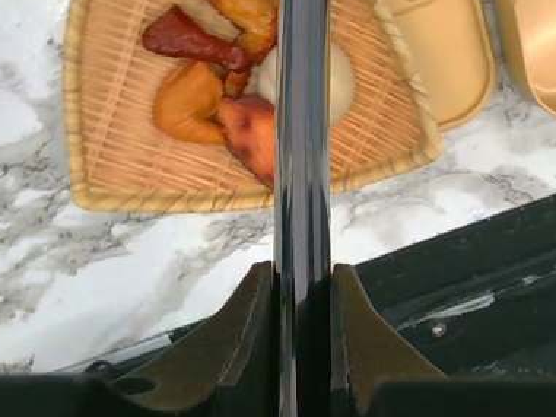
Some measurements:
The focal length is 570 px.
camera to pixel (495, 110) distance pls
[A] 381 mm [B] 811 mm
[A]
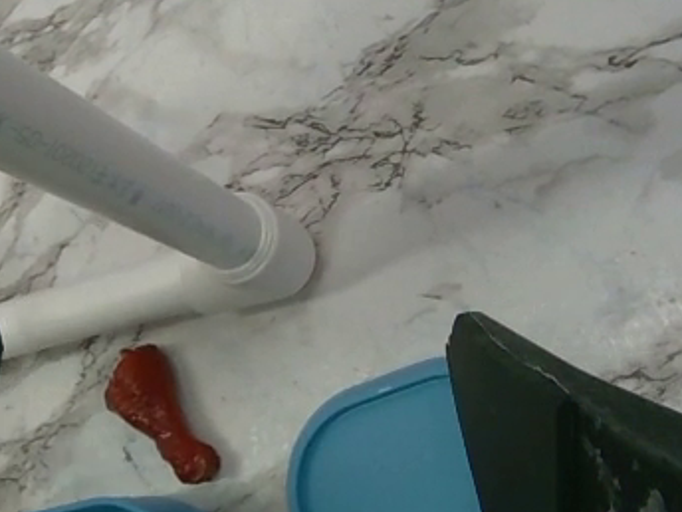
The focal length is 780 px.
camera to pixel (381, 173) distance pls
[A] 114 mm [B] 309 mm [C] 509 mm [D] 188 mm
[B]
